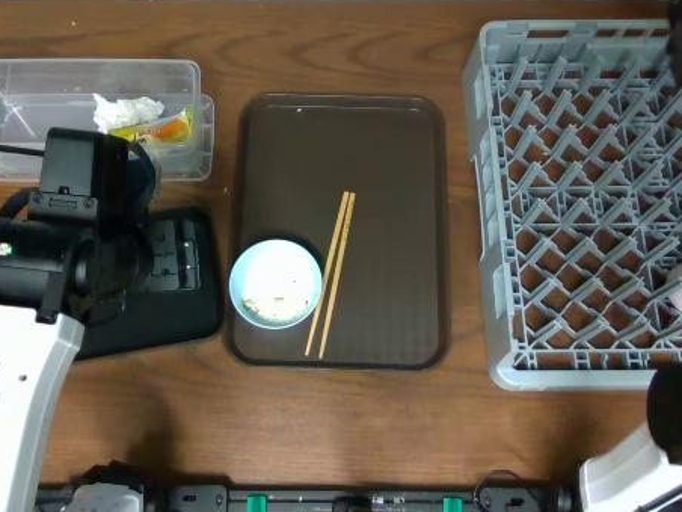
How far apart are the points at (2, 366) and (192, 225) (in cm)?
25.1
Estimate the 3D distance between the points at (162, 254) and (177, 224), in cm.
3.0
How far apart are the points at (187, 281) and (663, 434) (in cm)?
40.4
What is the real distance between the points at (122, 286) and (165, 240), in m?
0.058
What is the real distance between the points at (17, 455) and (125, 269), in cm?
18.8
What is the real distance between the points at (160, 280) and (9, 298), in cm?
19.2
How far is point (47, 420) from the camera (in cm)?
45.2
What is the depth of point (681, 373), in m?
0.471
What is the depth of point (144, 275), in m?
0.612
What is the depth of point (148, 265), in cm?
61.1
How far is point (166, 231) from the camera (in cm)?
61.8
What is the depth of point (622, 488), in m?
0.601
